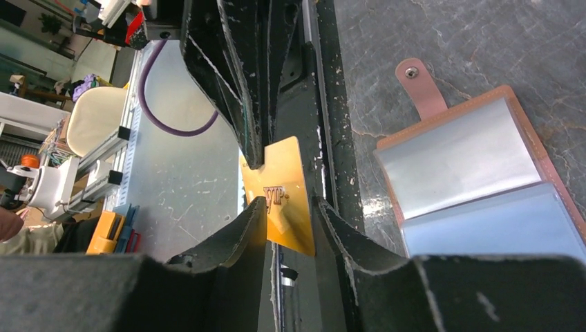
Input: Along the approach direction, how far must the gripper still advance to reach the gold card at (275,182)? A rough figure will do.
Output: 1 cm
